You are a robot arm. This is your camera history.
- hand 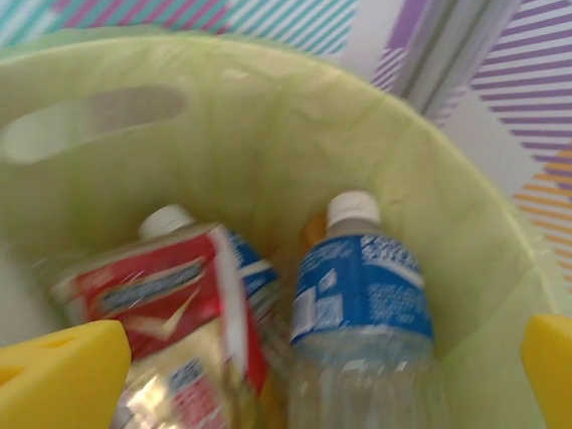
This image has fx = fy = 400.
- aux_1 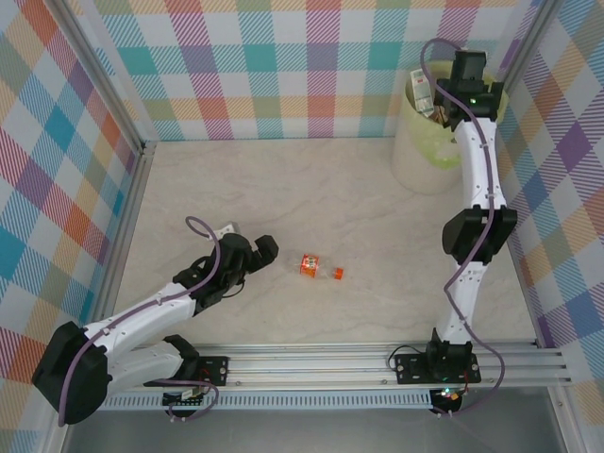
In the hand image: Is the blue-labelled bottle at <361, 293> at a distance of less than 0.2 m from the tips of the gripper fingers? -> Yes.
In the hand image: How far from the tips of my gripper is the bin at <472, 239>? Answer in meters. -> 0.118 m.
